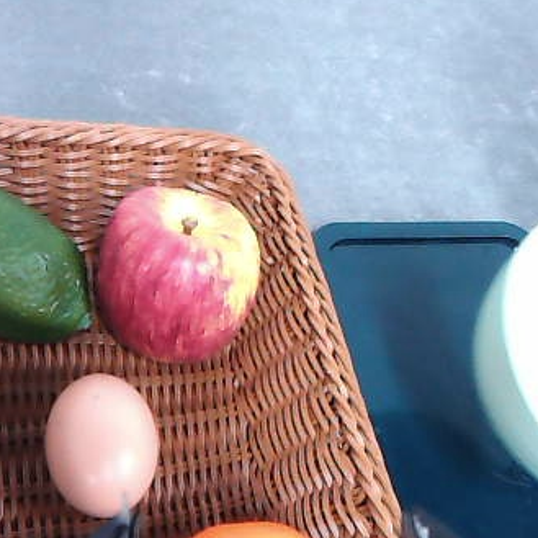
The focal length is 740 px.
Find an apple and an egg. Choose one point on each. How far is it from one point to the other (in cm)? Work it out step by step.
Apple: at (179, 270), depth ≈ 29.8 cm
Egg: at (102, 434), depth ≈ 28.6 cm
Difference in the image plane ≈ 7.0 cm
Depth difference = 29.8 - 28.6 = 1.2 cm
Distance = sqrt(difference in the image plane^2 + depth difference^2) = sqrt(7.0^2 + 1.2^2) = 7.1 cm
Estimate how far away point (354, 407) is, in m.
0.312
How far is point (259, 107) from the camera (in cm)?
48.2
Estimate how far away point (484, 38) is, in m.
0.602
